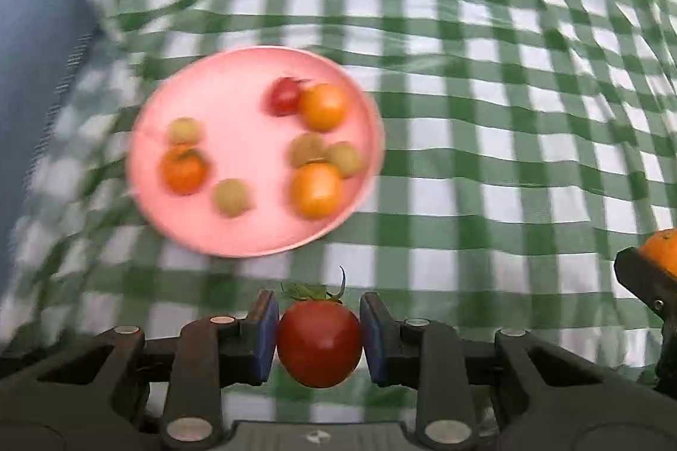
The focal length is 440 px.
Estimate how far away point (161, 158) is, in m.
0.339
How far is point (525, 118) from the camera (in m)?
0.366
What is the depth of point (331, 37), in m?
0.417
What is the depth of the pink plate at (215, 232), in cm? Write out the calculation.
Actual size ≈ 20.1 cm
Edge pixels: (129, 176), (383, 125)
Apparent size = √((383 - 129)² + (176 - 125)²) = 259 px
Depth = focal length · actual size / apparent size = 440 · 20.1 / 259 = 34.1 cm
